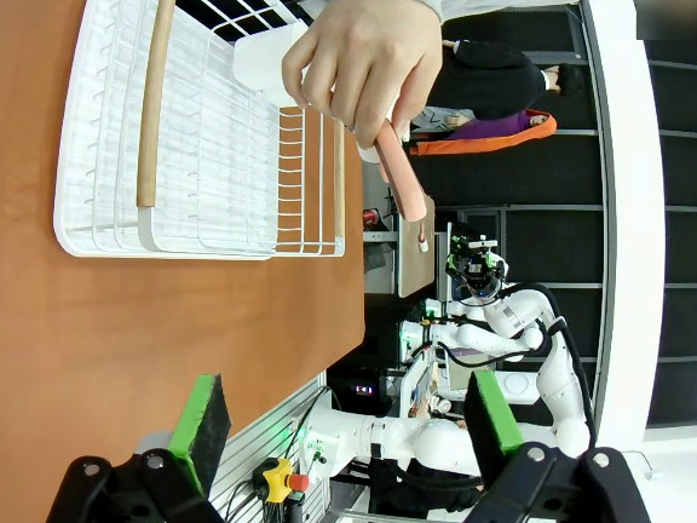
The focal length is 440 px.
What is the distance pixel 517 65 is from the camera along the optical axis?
1.980 metres

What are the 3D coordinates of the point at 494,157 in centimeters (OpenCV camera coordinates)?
(159.6, -112.9, 453.3)

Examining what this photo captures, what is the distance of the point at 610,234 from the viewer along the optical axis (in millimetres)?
4116

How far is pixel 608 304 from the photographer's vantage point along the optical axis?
4168 millimetres

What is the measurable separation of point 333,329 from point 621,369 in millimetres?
4401

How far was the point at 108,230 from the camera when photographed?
1.319ft

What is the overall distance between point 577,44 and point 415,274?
3.563 meters

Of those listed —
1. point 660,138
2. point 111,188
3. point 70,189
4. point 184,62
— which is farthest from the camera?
point 660,138

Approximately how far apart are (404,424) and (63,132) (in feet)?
3.205

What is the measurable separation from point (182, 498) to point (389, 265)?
9.075 ft

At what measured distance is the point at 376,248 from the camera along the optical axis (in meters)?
2.662

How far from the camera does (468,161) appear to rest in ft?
15.249

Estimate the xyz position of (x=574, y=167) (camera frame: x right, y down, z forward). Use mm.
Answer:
(2424, -1003, 4215)

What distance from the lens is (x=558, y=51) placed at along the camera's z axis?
3993 mm

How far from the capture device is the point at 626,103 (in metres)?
3.737

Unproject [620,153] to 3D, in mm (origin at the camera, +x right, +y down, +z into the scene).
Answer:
(2830, -1123, 3866)

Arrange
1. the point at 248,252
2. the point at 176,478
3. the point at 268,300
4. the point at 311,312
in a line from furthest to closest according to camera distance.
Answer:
the point at 311,312 → the point at 268,300 → the point at 248,252 → the point at 176,478

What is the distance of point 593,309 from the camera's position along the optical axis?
432.9 cm

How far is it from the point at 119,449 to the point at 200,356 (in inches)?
6.98

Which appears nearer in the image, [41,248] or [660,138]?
[41,248]

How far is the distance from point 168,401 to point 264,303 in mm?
264

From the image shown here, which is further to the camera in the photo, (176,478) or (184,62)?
(184,62)

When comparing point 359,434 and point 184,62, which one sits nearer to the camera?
point 184,62
